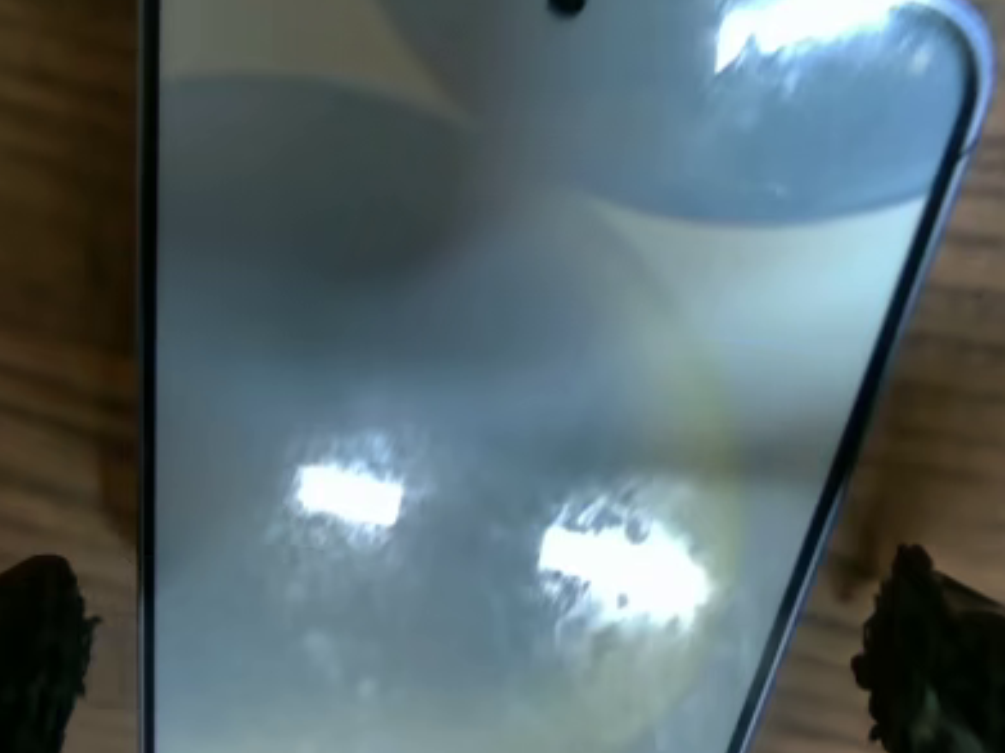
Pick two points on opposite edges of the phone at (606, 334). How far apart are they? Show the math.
Physical size ≈ 7.6 cm
Opposite edges: (141, 330), (894, 338)
Apparent size = √((894 - 141)² + (338 - 330)²) = 753 px
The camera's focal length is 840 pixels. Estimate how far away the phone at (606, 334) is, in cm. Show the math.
Distance = focal length · physical size / apparent size = 840 · 7.6 / 753 = 8.5 cm
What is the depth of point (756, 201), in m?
0.077
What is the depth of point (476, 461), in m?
0.089
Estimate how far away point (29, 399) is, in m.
0.099
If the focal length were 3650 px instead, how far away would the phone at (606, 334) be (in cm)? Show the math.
Distance = focal length · physical size / apparent size = 3650 · 7.6 / 753 = 36.8 cm
